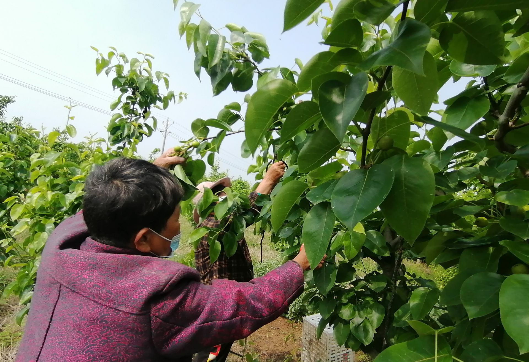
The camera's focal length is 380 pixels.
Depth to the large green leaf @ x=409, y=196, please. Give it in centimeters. Around 57.9 cm.
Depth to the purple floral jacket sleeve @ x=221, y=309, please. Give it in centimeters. Around 90.2 cm.
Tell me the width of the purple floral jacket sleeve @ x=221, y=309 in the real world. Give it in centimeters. Around 14.7 cm.
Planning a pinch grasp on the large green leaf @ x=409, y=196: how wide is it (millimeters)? Around 68 mm.
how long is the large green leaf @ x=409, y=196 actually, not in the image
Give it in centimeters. Around 12.7 cm.
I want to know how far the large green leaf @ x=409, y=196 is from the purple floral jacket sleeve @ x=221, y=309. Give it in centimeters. Around 53.4 cm.
